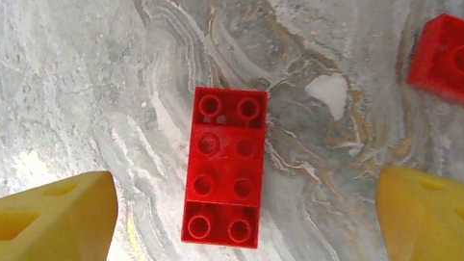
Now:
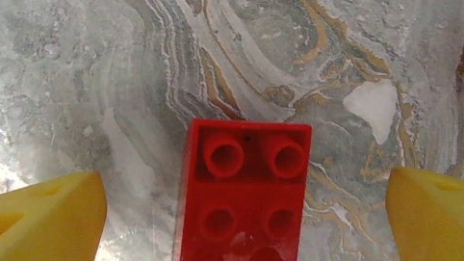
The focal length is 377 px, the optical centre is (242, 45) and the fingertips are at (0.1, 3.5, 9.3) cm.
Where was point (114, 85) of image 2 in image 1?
[159, 77]
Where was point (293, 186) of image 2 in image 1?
[255, 129]
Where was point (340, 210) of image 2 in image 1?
[309, 167]
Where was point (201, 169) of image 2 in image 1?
[199, 117]
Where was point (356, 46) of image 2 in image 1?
[312, 51]
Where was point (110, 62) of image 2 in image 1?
[157, 64]
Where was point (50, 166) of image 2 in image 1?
[123, 124]
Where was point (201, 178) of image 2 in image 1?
[199, 122]
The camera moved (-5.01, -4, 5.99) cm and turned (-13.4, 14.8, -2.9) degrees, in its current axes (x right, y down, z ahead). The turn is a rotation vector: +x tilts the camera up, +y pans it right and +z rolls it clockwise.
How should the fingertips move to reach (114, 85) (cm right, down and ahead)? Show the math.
Same point in image 1: (159, 77)
Lens distortion: small
Corrected for the turn = (159, 77) rotated by (13.4, -14.8, 2.9) degrees = (47, -21)
Parallax in y = -21 − 85 = -106 px
Pixels from centre = -21 − 45 = -66 px
Depth = (focal length × move down − pixels from centre × move ahead) / parallax = (377 × (-4) − (-66) × 5.99) / (-106) = (-1508 − (-395.34)) / (-106) = -1112.66 / (-106) = 10.5 cm
Right of the camera = (x − centre x) × depth / focal length = (114 − 242) × 10.5 / 377 = -3.6 cm
Down from the camera = (y − centre y) × depth / focal length = (85 − 45) × 10.5 / 377 = 1.1 cm
Offset = (right, down, depth) − fingertips = (-3.6, 1.1, 10.5) − (0.1, 3.5, 9.3) = (-3.7, -2.4, 1.2) cm
If I closed now, would that point be between the fingertips? no
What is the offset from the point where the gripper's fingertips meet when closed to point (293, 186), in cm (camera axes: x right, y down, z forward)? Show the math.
Same point in image 1: (255, 129)
Lens distortion: small
Corrected for the turn = (255, 129) rotated by (13.4, -14.8, 2.9) degrees = (155, 38)
Parallax in y = 38 − 186 = -148 px
Pixels from centre = 38 − 45 = -7 px
Depth = (focal length × move down − pixels from centre × move ahead) / parallax = (377 × (-4) − (-7) × 5.99) / (-148) = (-1508 − (-41.93)) / (-148) = -1466.07 / (-148) = 9.9 cm
Right of the camera = (x − centre x) × depth / focal length = (293 − 242) × 9.9 / 377 = 1.3 cm
Down from the camera = (y − centre y) × depth / focal length = (186 − 45) × 9.9 / 377 = 3.7 cm
Offset = (right, down, depth) − fingertips = (1.3, 3.7, 9.9) − (0.1, 3.5, 9.3) = (1.2, 0.2, 0.6) cm
If I closed now, would that point be between the fingertips? yes
